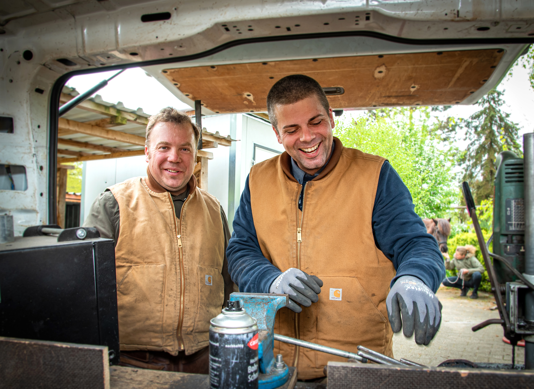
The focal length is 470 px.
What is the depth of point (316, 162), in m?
1.725
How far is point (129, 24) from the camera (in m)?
1.529
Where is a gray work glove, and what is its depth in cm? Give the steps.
Location: (413, 309)
Edges: (399, 278), (429, 342)
Size in pixels = √((429 - 399)² + (342 - 278)²) = 71 px
Real size ≈ 20.9 cm
Depth = focal length · real size / size in pixels = 470 · 20.9 / 71 = 138.4 cm
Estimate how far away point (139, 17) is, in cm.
152.5
